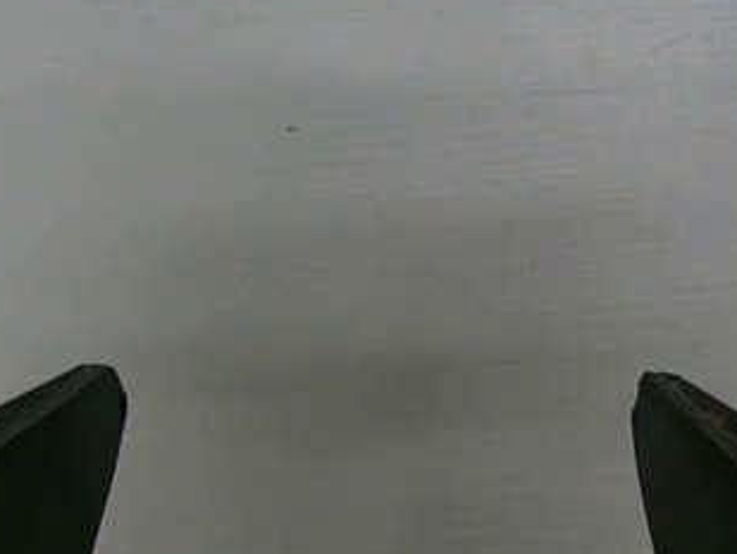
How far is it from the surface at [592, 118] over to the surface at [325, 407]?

Best guess: 4.3 in.

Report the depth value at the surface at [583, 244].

Somewhere near 9.9 in.

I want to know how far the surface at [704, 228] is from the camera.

It's about 9.8 in away.

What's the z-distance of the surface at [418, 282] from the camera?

Depth: 10.2 in.

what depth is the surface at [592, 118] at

Close to 9.6 in.

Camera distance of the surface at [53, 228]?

I'd say 10.3 in.

